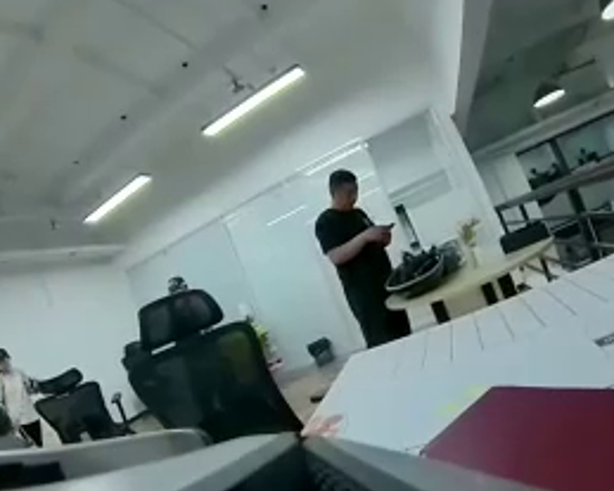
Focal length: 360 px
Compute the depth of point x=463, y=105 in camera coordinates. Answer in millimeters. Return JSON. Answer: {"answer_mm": 3546}
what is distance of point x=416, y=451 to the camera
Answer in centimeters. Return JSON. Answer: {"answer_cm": 43.5}
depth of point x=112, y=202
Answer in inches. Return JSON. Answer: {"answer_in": 160.2}
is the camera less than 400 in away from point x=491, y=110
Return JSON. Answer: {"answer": true}
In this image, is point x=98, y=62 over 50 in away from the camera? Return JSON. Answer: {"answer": true}
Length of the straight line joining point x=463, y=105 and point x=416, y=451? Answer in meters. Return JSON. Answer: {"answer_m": 3.898}
